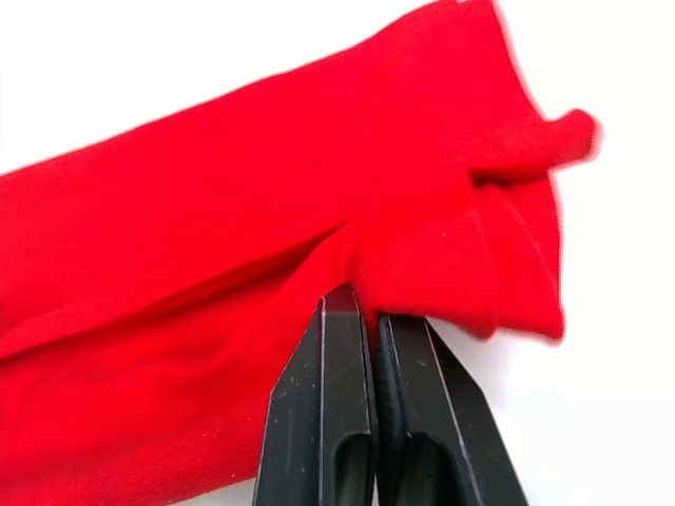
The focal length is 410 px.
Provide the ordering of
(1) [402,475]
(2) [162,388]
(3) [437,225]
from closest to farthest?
1. (1) [402,475]
2. (3) [437,225]
3. (2) [162,388]

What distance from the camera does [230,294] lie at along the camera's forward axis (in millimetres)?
127

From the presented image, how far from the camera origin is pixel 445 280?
0.237ft

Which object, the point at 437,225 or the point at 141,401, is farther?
the point at 141,401

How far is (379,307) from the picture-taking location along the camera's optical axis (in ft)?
0.235

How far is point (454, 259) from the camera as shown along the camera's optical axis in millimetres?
75

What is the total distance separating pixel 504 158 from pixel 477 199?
1.8 centimetres

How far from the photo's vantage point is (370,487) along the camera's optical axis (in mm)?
59

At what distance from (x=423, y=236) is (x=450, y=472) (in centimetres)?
4.3

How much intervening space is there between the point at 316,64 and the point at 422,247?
110 mm

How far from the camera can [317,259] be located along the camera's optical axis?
0.106m

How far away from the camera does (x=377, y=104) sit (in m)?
0.139

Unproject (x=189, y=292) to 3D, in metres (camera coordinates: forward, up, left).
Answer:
(0.125, -0.013, 0.045)

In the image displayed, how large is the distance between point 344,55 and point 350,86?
1.8 cm

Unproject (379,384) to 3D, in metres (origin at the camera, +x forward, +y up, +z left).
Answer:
(0.068, -0.022, -0.007)

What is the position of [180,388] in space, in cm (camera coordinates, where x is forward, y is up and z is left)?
(11.6, -3.9, 4.4)

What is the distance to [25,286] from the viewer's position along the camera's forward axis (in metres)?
0.150

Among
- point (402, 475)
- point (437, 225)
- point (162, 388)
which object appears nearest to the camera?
point (402, 475)

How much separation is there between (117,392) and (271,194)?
7.6 centimetres

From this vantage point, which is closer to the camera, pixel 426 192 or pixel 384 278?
pixel 384 278

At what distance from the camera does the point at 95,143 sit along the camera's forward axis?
6.56 inches

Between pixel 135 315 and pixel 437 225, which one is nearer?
pixel 437 225

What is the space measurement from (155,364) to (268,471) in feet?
0.273
